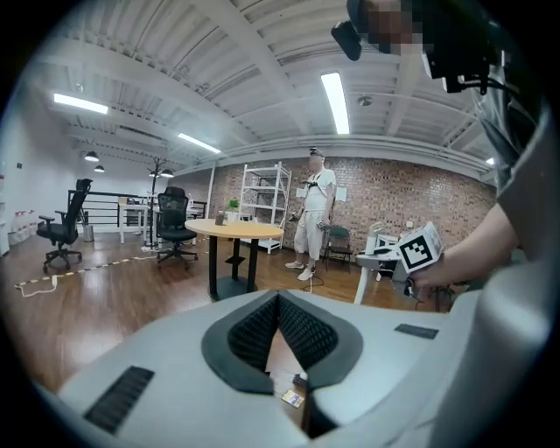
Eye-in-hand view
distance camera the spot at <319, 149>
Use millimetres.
about 3376 mm
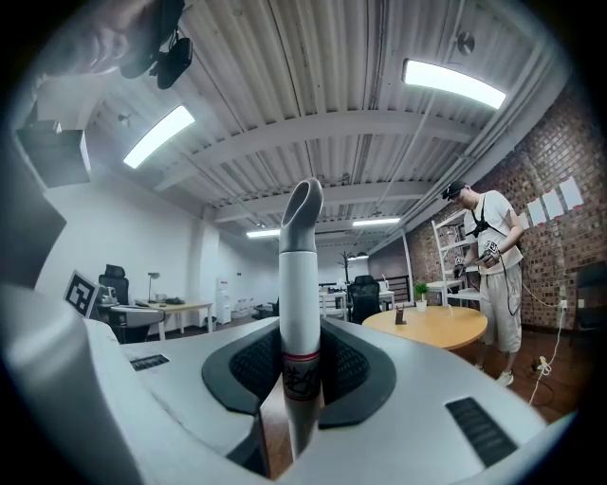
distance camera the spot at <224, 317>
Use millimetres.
about 3783 mm
